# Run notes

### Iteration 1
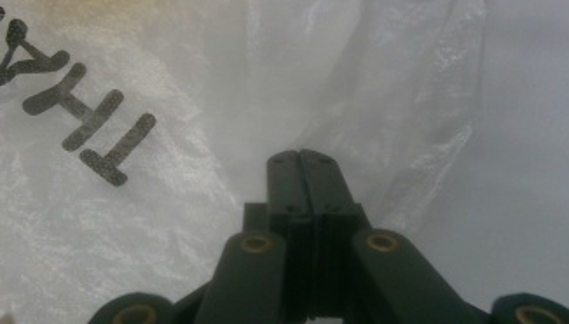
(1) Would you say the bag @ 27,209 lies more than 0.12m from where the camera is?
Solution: yes
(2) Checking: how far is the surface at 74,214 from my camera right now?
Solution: roughly 0.146m

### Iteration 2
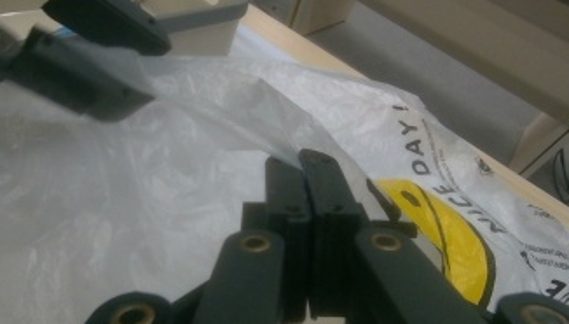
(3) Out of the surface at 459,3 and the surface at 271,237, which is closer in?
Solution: the surface at 271,237
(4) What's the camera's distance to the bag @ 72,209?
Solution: roughly 0.241m

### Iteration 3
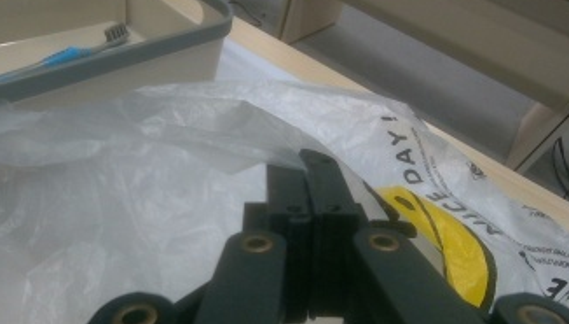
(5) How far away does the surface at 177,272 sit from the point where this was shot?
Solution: roughly 0.234m
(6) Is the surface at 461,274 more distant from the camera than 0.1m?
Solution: yes
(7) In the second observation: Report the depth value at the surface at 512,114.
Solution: roughly 2.080m
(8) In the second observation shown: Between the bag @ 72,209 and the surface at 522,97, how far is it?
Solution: roughly 1.608m

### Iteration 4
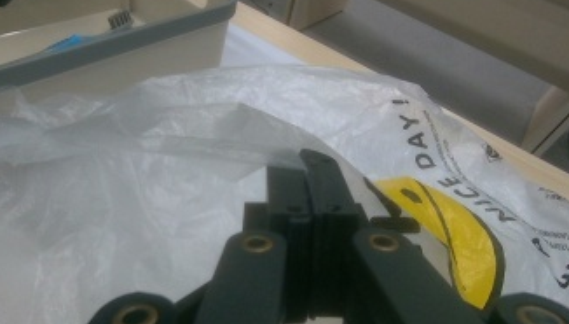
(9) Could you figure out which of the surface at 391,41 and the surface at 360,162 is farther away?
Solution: the surface at 391,41
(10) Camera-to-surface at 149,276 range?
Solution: roughly 0.229m
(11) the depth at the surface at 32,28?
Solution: roughly 0.379m
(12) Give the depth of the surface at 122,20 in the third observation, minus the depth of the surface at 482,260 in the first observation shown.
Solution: 0.298m
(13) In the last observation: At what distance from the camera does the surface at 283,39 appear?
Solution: roughly 0.508m
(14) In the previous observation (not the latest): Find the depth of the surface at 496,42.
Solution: roughly 1.398m
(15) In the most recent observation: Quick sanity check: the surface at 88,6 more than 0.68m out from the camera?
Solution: no
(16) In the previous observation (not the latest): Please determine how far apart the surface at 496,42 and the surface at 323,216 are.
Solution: roughly 1.583m
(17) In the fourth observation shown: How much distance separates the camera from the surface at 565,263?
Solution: roughly 0.215m
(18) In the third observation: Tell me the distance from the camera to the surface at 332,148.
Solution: roughly 0.269m
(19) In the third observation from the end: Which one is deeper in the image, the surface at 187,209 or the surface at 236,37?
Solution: the surface at 236,37
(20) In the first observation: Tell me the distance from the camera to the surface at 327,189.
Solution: roughly 0.087m
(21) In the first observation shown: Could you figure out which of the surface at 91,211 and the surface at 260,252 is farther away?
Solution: the surface at 91,211
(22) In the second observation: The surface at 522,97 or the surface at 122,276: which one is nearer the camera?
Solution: the surface at 122,276
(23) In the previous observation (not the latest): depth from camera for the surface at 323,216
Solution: roughly 0.079m
